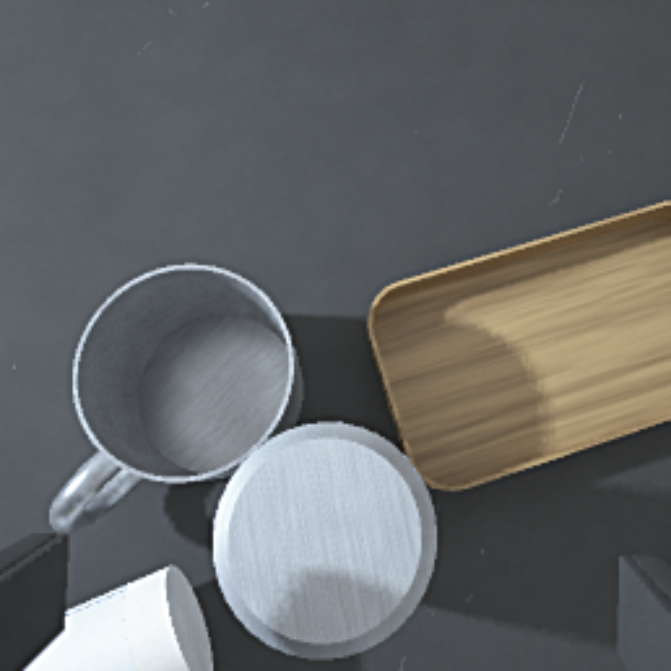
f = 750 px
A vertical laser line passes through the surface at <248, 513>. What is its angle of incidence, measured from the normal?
1°
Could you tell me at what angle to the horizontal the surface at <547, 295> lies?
0°
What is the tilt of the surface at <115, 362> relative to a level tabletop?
88°
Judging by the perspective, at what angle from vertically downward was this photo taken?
11°
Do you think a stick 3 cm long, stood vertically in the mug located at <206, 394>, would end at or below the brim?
yes
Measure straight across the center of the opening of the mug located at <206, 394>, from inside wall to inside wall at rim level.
7 cm
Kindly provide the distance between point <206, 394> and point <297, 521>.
15 cm
